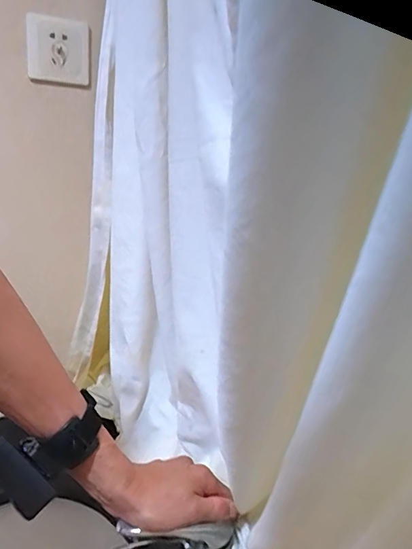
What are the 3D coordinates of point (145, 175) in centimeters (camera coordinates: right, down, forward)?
(-6.8, -11.2, 46.8)

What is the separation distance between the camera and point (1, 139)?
60.4 centimetres

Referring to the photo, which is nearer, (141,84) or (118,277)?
(141,84)

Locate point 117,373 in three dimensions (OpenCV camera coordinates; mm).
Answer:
(-120, 135, 565)

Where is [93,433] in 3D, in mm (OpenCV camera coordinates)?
(-99, 140, 367)

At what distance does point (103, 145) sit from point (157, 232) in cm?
14.8

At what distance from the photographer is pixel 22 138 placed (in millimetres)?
608

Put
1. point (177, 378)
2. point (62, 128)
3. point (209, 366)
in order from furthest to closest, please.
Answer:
1. point (62, 128)
2. point (177, 378)
3. point (209, 366)

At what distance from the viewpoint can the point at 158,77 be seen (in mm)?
428

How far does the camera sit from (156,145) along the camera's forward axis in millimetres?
447

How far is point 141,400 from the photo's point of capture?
1.820 ft

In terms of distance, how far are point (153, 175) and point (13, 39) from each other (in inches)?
12.73

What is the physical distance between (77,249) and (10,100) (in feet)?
0.754

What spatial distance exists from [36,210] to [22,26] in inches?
9.86

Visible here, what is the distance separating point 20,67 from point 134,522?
1.928ft

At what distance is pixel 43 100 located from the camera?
0.602m

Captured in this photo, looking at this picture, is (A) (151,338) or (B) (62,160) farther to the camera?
(B) (62,160)

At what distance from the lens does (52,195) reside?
62.9 cm

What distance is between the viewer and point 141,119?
453mm

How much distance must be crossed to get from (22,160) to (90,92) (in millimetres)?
143

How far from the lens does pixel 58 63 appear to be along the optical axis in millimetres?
584

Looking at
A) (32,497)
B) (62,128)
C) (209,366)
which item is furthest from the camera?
(62,128)

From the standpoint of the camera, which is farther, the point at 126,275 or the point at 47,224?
the point at 47,224
